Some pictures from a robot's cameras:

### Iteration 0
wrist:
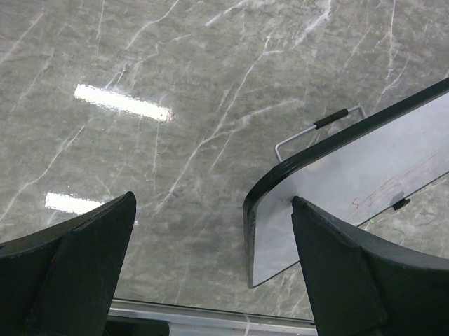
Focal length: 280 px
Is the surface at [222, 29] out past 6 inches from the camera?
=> Yes.

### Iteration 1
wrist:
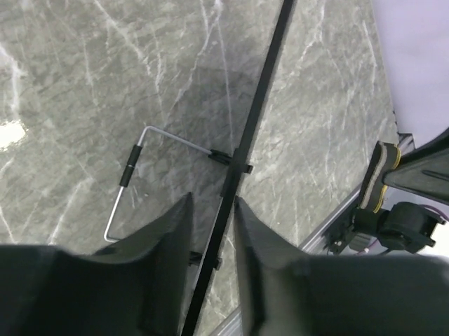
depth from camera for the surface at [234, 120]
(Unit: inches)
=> It's roughly 16.4 inches from the lens.
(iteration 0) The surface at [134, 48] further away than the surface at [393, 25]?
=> No.
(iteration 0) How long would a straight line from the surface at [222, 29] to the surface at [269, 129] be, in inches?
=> Around 5.6 inches, point to point.
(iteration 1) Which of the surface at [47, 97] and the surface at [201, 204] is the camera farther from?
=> The surface at [201, 204] is the farther one.
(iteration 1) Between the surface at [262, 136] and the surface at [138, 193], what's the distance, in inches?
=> Best guess: 8.5 inches.
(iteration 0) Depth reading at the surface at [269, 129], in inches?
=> The camera is 14.8 inches from the surface at [269, 129].
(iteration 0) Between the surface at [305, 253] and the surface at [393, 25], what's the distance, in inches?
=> The distance is about 17.6 inches.
